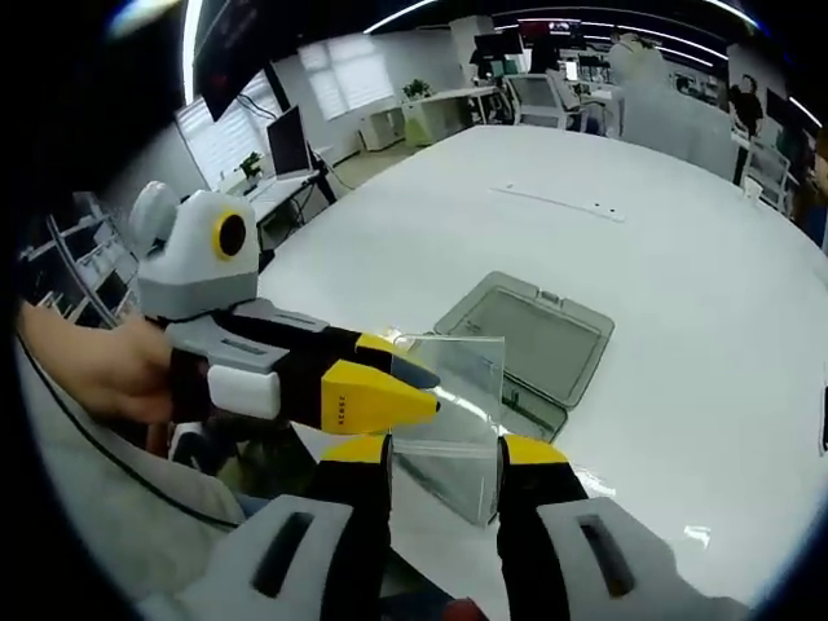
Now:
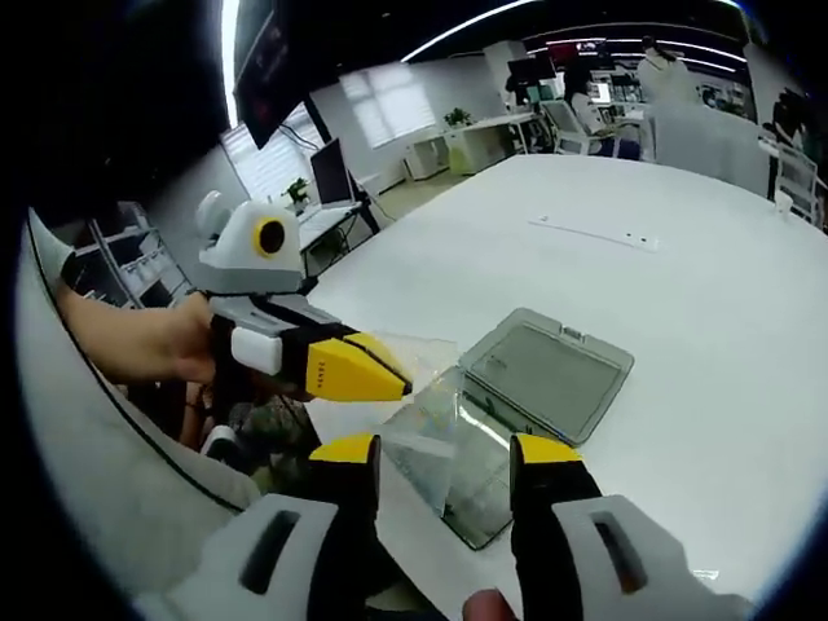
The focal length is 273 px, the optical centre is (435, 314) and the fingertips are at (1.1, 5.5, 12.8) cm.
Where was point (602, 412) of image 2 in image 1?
[588, 376]
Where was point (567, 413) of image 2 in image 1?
[552, 376]
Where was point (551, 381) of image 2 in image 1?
[532, 345]
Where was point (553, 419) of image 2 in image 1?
[538, 382]
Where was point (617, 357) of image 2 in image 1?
[597, 322]
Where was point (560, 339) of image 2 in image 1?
[537, 304]
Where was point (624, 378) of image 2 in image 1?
[605, 342]
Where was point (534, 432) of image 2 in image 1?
[521, 402]
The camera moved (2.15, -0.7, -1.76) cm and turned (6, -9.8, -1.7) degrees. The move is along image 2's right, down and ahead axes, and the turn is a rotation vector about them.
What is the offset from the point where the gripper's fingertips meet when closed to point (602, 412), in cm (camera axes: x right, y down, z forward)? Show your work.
Same point in image 1: (588, 376)
Lens distortion: too large to triangulate
Estimated depth ≈ 20.1 cm
Right of the camera ≈ 15.0 cm
Down from the camera ≈ 8.8 cm
From the fingertips = (right, down, depth) - fingertips = (15.0, 8.8, 20.1) - (1.1, 5.5, 12.8) = (13.9, 3.3, 7.3) cm
Between the fingers? no
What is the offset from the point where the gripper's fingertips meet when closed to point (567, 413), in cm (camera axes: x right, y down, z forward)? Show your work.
Same point in image 1: (552, 376)
Lens distortion: too large to triangulate
Estimated depth ≈ 22.2 cm
Right of the camera ≈ 12.3 cm
Down from the camera ≈ 9.3 cm
From the fingertips = (right, down, depth) - fingertips = (12.3, 9.3, 22.2) - (1.1, 5.5, 12.8) = (11.2, 3.8, 9.4) cm
Between the fingers? no
